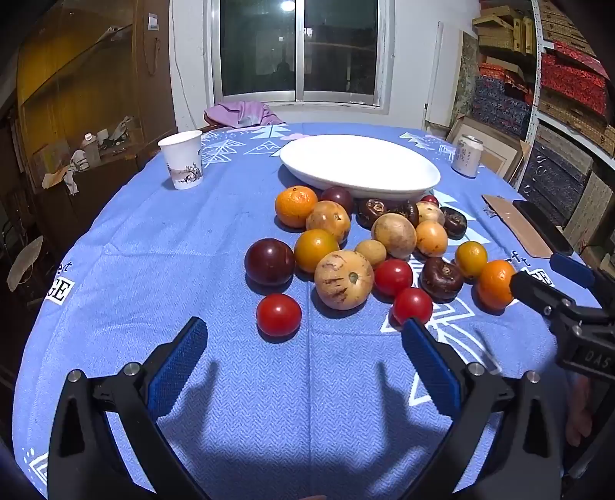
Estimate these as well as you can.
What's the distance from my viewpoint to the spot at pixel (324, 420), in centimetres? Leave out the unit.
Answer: 11.3
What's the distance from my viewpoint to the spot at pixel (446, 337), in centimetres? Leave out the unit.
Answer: 14.8
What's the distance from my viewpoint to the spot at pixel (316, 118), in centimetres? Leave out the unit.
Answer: 133.2
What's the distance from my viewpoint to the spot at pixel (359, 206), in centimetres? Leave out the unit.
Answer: 26.4
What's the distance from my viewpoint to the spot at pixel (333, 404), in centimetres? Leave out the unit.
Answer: 12.1
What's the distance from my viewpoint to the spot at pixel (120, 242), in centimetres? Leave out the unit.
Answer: 22.9
